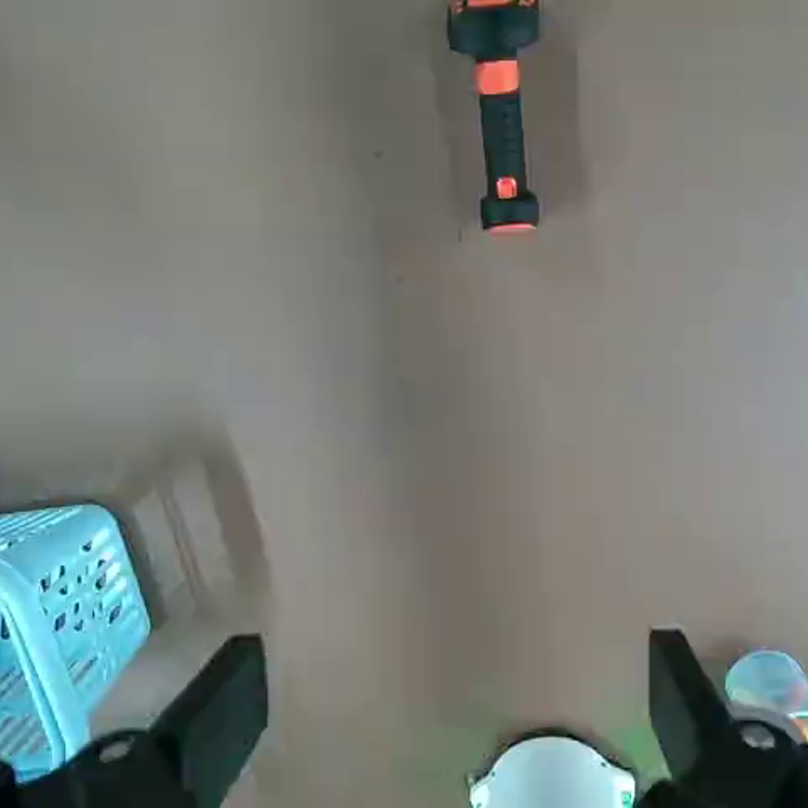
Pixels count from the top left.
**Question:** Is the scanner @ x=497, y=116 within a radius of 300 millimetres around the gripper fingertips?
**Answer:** No.

